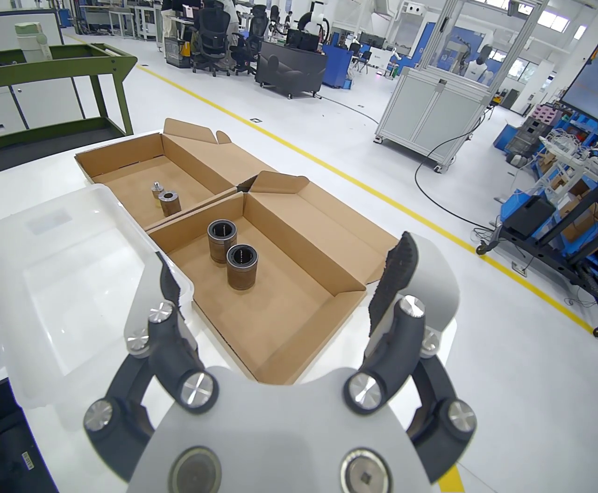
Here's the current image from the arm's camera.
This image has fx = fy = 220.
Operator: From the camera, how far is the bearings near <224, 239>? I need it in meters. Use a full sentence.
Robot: The bearings near <224, 239> has a depth from the camera of 0.392m.
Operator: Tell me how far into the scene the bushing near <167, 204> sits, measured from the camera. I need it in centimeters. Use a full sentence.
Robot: From the viewpoint of this photo, the bushing near <167, 204> is 46.3cm away.
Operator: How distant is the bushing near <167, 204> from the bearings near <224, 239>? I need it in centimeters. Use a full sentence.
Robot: The distance separating the bearings near <224, 239> and the bushing near <167, 204> is roughly 17.3cm.
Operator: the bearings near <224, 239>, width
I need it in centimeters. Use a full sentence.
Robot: Measured across, the bearings near <224, 239> comes to 4.8cm.
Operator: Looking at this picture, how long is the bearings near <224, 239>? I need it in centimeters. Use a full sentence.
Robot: The estimated length of the bearings near <224, 239> is 8.7cm.
